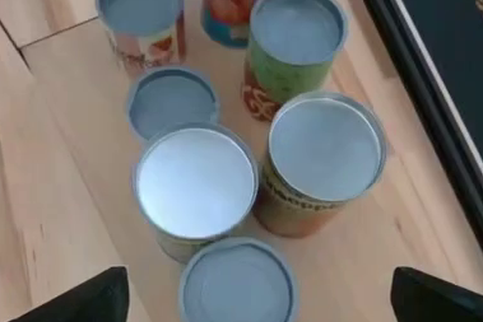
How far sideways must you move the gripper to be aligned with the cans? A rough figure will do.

Close to 1 inch left.

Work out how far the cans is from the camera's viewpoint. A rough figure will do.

Depth: 9 inches.

